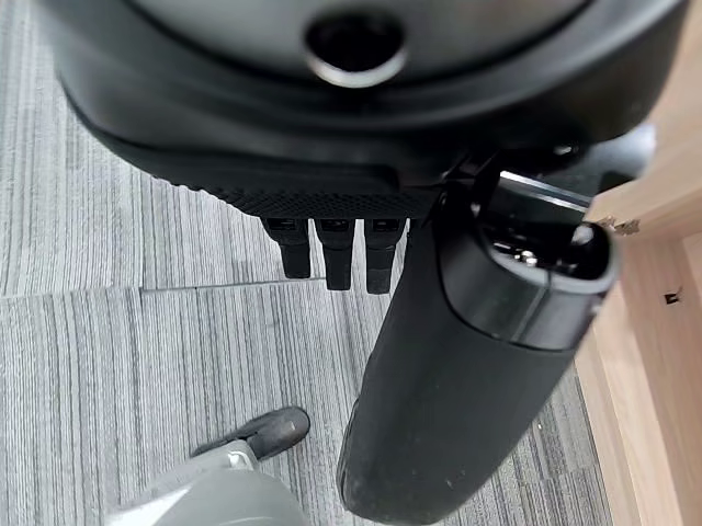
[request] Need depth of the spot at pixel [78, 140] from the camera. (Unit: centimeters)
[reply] About 53.1 cm
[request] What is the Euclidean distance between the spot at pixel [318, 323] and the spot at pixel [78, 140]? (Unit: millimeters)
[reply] About 486 mm
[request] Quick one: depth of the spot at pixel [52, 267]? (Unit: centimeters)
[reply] About 49.0 cm
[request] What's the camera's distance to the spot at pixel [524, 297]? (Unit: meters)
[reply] About 0.048 m
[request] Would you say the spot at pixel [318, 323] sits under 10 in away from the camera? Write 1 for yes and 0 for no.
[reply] 0
